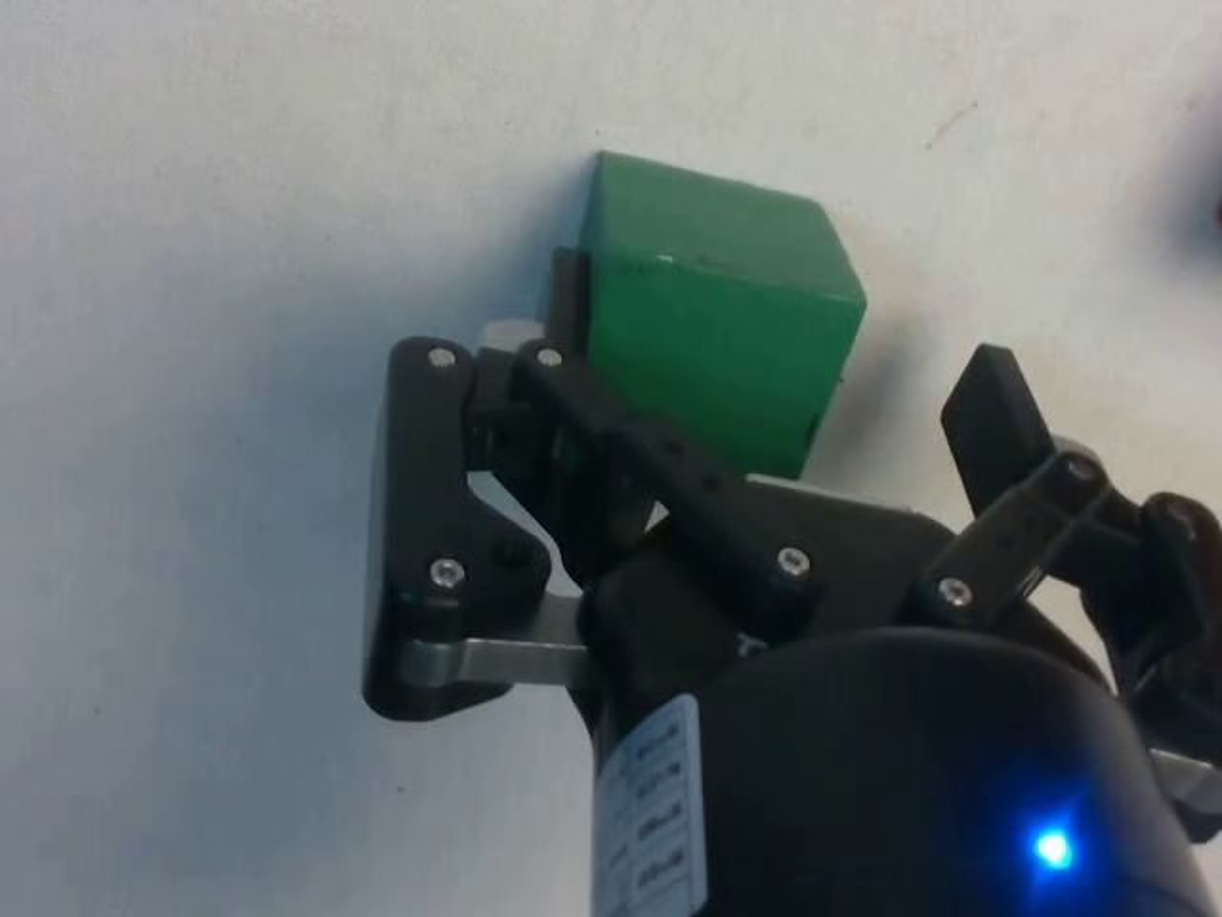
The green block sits 8 inches from the camera.
